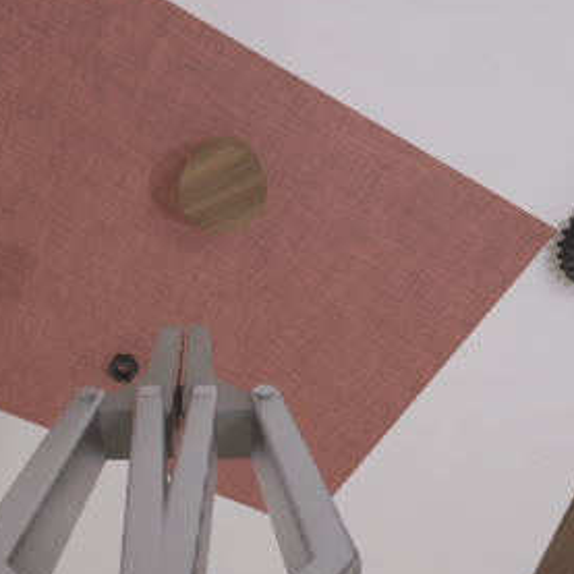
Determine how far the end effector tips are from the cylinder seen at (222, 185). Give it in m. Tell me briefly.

Around 0.121 m to the cylinder seen at (222, 185).

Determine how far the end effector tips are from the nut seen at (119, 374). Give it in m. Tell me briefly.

Around 0.183 m to the nut seen at (119, 374).

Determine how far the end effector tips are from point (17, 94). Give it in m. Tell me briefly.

Around 0.182 m to point (17, 94).

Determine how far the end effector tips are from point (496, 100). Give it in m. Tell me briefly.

Around 0.217 m to point (496, 100).

